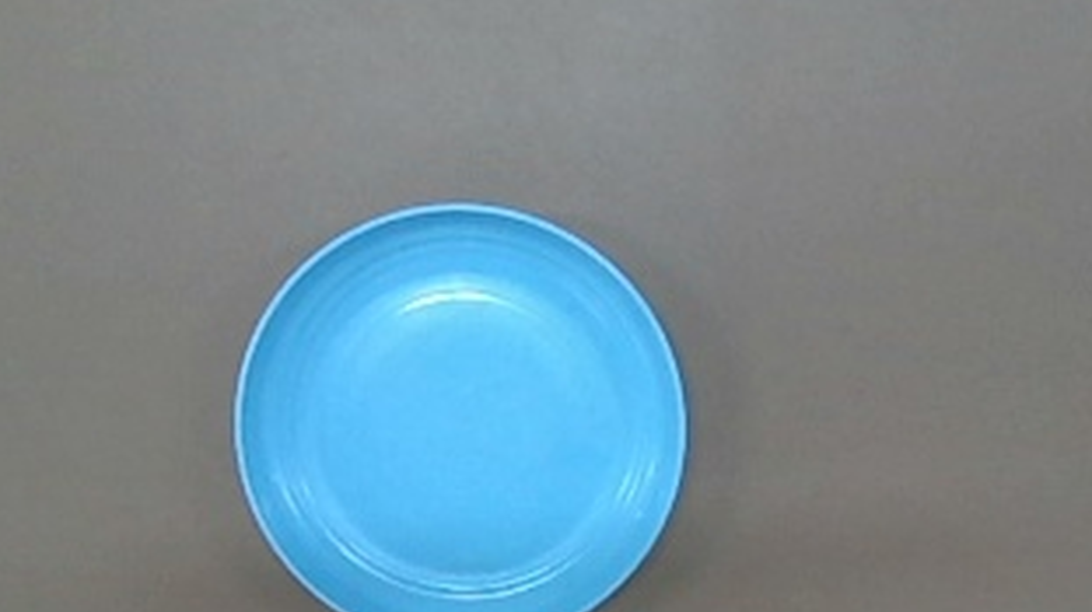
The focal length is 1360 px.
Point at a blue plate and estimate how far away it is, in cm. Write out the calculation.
Position in the image: (463, 428)
Endpoints: (236, 426), (687, 426)
Size in the image = 687 - 236 = 451 px
Physical size ≈ 19.8 cm
Depth = focal length · physical size / size in the image = 1360 · 19.8 / 451 = 59.7 cm
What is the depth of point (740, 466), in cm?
62.2
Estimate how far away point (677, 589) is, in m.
0.631
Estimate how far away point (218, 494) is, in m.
0.625
